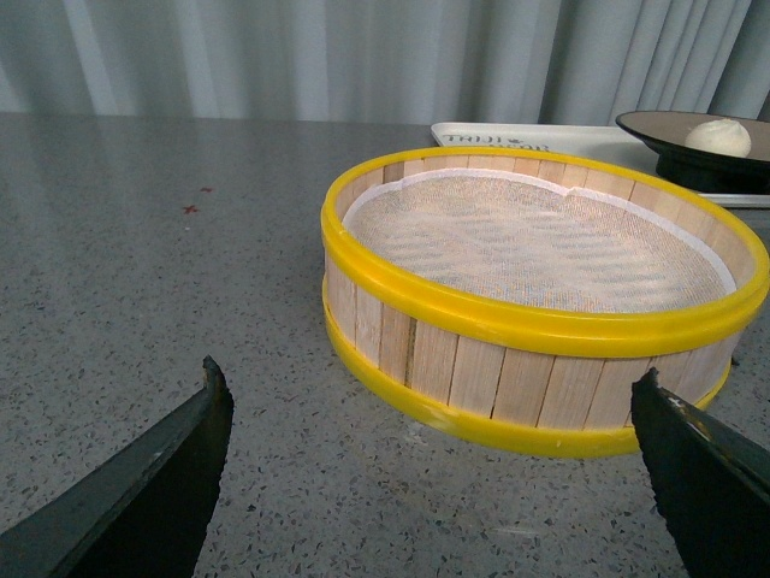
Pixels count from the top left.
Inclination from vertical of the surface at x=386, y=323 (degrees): 2
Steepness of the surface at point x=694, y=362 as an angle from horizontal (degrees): 89
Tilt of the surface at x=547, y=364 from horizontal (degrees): 89
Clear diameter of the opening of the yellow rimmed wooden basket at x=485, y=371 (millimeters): 213
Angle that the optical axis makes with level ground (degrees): 31
